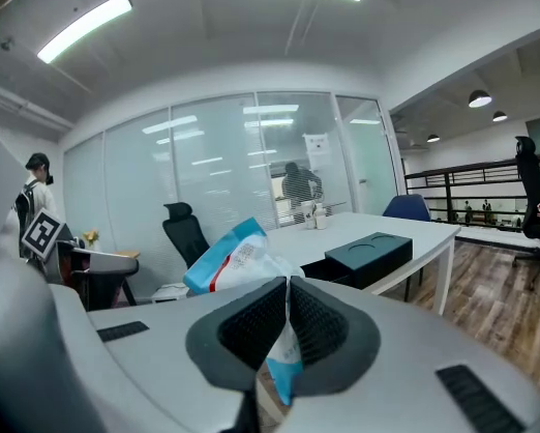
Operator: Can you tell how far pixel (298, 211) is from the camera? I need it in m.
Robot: The camera is 1.874 m from pixel (298, 211).
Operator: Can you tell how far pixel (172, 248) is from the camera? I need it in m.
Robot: The camera is 1.725 m from pixel (172, 248).
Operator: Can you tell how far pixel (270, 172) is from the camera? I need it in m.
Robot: The camera is 1.777 m from pixel (270, 172).
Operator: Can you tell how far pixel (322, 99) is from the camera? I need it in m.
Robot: The camera is 1.715 m from pixel (322, 99).
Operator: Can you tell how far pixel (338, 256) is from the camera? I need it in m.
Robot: The camera is 0.429 m from pixel (338, 256).
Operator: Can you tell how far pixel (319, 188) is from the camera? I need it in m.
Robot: The camera is 1.870 m from pixel (319, 188).
